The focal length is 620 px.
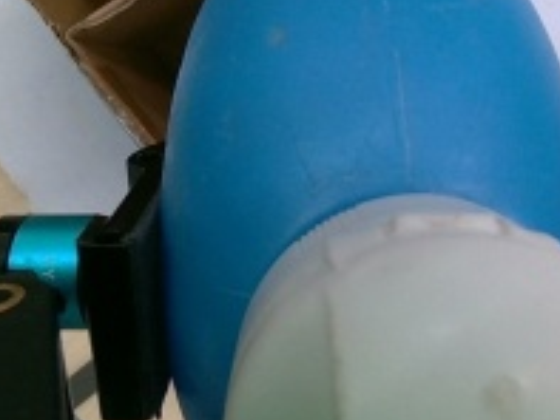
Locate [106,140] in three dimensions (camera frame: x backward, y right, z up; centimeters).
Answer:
(-40.8, -11.3, 4.6)

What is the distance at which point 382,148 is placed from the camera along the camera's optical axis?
77 millimetres

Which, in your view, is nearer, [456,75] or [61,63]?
[456,75]

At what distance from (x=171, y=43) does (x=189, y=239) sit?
12.90 inches

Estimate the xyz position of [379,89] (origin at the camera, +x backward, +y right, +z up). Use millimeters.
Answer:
(-78, 13, 16)

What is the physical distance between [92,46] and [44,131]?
17.6 centimetres

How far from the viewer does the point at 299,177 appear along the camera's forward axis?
78 millimetres

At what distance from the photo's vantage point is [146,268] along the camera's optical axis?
87 mm

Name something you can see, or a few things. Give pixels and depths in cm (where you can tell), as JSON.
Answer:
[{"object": "bottle", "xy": [373, 86], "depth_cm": 7.9}, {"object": "white cap", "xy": [442, 370]}]

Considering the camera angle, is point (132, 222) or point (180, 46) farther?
point (180, 46)

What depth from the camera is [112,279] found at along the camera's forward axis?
0.271ft

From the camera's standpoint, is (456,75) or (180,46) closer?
(456,75)

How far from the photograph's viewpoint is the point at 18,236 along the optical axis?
8.9 cm

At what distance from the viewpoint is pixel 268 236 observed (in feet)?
0.26

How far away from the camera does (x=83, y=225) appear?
90 mm

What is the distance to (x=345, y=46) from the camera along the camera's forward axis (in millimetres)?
81

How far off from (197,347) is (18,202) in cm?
37.8
